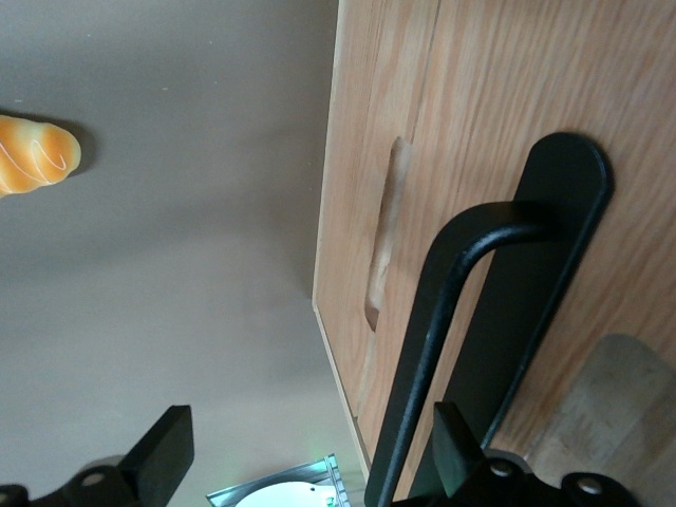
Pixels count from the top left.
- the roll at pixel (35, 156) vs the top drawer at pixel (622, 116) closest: the top drawer
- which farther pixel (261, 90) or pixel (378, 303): pixel (261, 90)
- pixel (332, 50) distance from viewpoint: 32 centimetres
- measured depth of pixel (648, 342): 9 centimetres
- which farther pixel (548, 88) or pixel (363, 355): pixel (363, 355)
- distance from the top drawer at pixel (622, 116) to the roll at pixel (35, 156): 33 centimetres
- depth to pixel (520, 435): 13 centimetres
